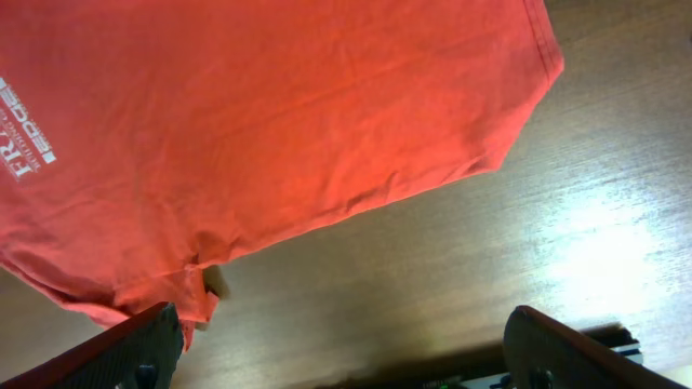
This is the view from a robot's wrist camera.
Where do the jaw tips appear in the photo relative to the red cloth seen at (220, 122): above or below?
below

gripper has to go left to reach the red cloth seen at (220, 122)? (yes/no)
yes

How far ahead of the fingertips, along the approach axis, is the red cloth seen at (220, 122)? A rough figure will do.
about 29 centimeters

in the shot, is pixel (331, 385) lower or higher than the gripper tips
lower

